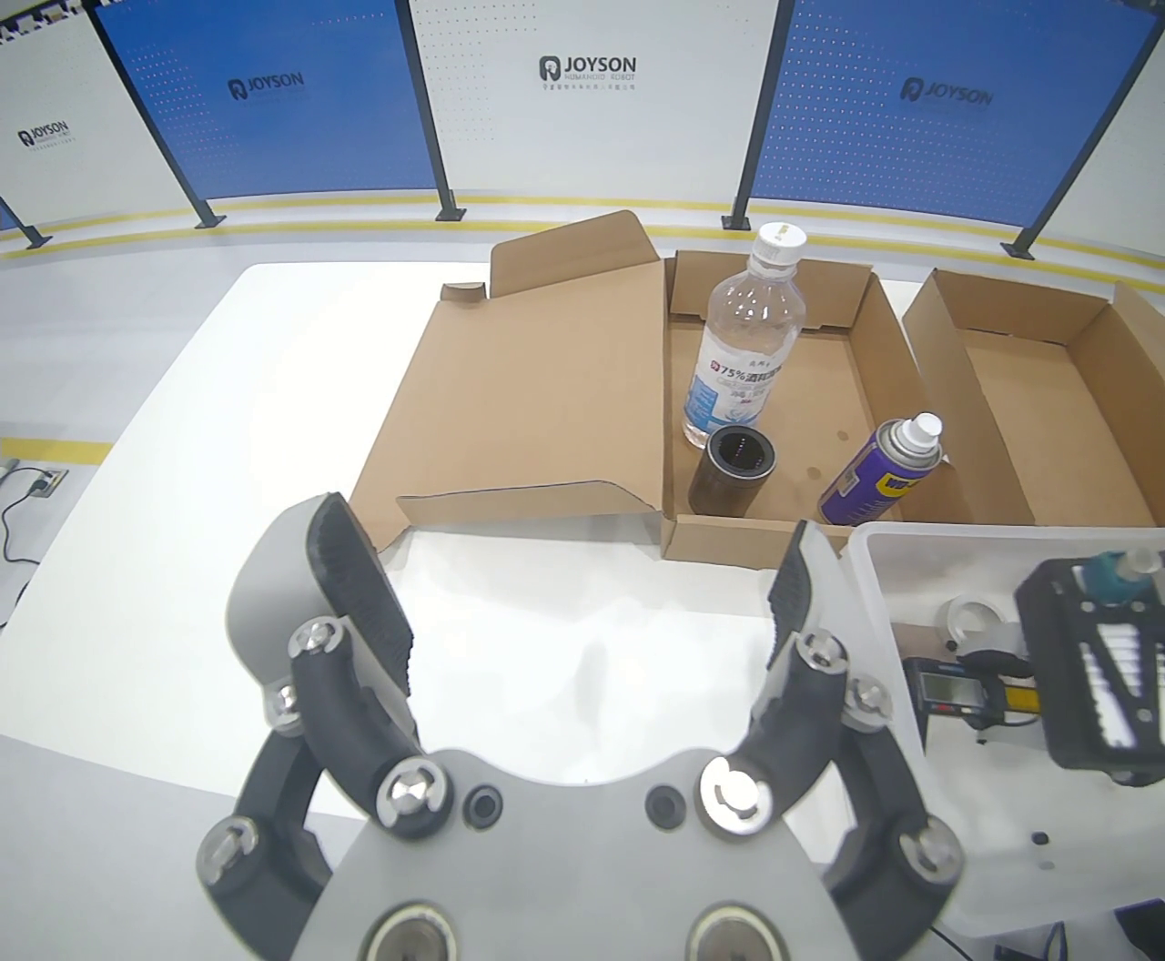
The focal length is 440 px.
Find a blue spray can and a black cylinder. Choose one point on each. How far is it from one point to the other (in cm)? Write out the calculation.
Blue spray can: at (877, 471), depth ≈ 29.5 cm
Black cylinder: at (729, 471), depth ≈ 30.5 cm
Difference across the image ≈ 10.1 cm
Depth difference = 30.5 − 29.5 = 1.0 cm
Straight-line distance = √(difference across the image² + depth difference²) = √(10.1² + 1.0²) = 10.1 cm
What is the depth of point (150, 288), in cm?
207.9
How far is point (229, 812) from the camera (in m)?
0.266
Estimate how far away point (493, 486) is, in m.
0.348
